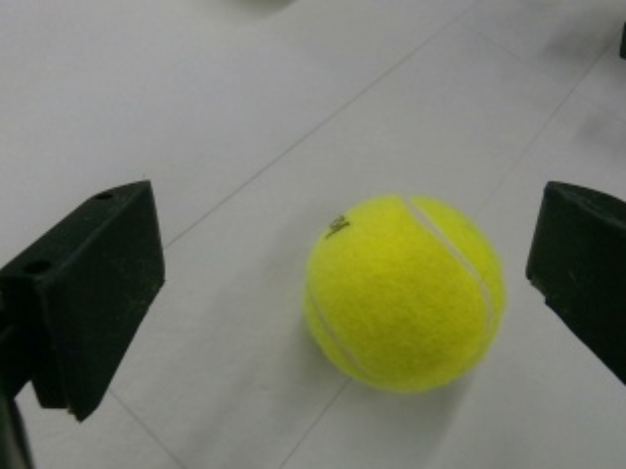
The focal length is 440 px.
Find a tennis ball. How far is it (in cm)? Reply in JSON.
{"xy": [405, 290], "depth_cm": 12.2}
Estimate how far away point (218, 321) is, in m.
0.172
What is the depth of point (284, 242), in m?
0.195
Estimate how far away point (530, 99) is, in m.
0.276
